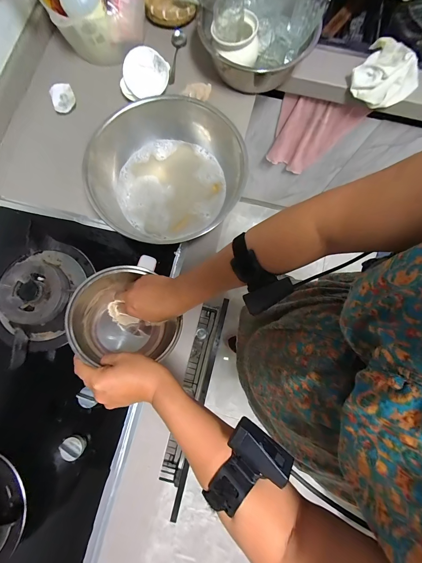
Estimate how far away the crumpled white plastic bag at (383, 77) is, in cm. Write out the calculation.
Edge pixels: (383, 37), (383, 108)
Real size ≈ 18.0 cm
Size in pixels = 108 − 37 = 71 px
Focal length ≈ 250 px
Distance from the camera = focal length × real size / size in pixels = 250 × 18.0 / 71 = 63.4 cm
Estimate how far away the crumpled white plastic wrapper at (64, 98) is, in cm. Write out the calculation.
Edge pixels: (62, 83), (62, 115)
Real size ≈ 8.1 cm
Size in pixels = 115 − 83 = 32 px
Distance from the camera = focal length × real size / size in pixels = 250 × 8.1 / 32 = 63.3 cm
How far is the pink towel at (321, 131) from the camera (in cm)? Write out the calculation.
Edge pixels: (279, 113), (369, 113)
Real size ≈ 31.0 cm
Size in pixels = 369 − 279 = 90 px
Distance from the camera = focal length × real size / size in pixels = 250 × 31.0 / 90 = 86.1 cm
